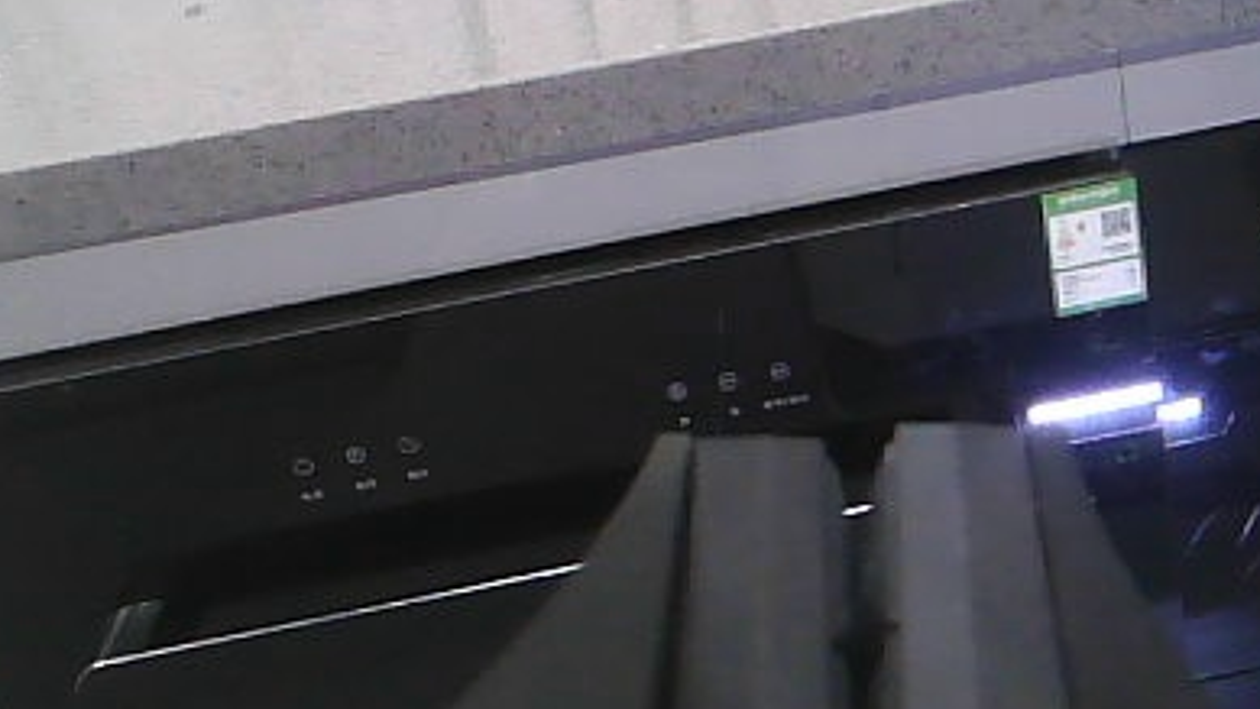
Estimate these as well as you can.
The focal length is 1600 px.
[INFO] the green sticker z distance from camera (millimetres): 759
[INFO] the green sticker aperture needed (millimetres): 45
